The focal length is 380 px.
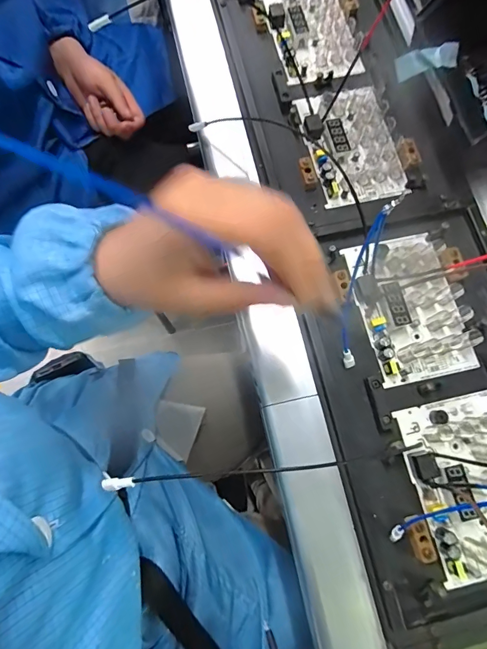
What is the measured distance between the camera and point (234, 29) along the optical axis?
0.443 metres

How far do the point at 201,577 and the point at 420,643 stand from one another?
0.832 ft

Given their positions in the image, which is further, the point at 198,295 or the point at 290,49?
the point at 290,49

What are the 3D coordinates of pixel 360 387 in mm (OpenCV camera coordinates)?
(103, 55, 333)

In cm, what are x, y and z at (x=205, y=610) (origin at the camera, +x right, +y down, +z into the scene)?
(-4.4, 32.8, 43.3)

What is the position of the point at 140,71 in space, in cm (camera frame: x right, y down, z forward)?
(-17.5, -42.7, 64.1)

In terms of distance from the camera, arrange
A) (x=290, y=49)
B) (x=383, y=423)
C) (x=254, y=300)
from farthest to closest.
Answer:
(x=290, y=49) > (x=383, y=423) > (x=254, y=300)

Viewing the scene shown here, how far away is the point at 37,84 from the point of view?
51.2 centimetres

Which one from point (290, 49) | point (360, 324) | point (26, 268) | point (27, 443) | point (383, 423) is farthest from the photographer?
point (290, 49)

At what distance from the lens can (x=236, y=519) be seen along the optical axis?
48.6cm

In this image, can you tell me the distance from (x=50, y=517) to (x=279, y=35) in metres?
0.521

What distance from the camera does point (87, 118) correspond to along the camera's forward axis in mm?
573

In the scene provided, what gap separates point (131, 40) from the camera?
640 mm

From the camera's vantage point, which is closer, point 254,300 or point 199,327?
point 254,300

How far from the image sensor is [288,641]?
471mm

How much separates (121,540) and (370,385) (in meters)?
0.237

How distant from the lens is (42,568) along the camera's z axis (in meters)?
0.207

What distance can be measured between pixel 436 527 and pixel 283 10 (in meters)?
0.554

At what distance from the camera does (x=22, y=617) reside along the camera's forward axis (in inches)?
7.50

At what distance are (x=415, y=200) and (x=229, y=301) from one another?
294 mm

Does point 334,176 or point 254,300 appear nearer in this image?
point 254,300

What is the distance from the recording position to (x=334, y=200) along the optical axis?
15.13 inches

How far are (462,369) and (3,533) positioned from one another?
351 millimetres
